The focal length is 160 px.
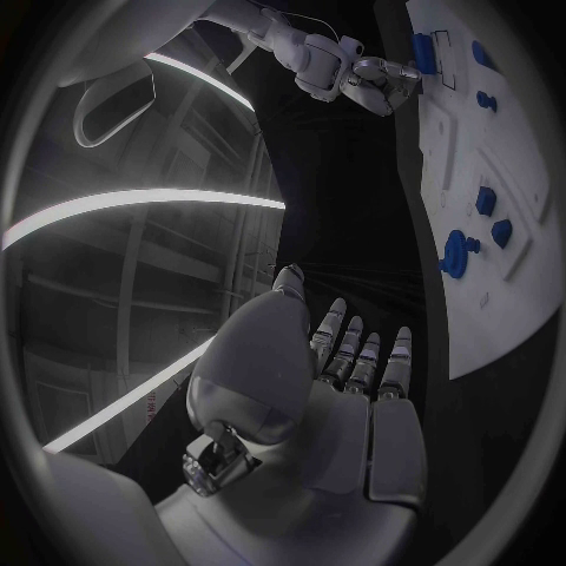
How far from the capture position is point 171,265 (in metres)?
1.702

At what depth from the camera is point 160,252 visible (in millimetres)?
1590

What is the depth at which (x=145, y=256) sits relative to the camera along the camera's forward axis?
4.769 ft

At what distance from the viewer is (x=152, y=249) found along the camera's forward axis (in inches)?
59.41
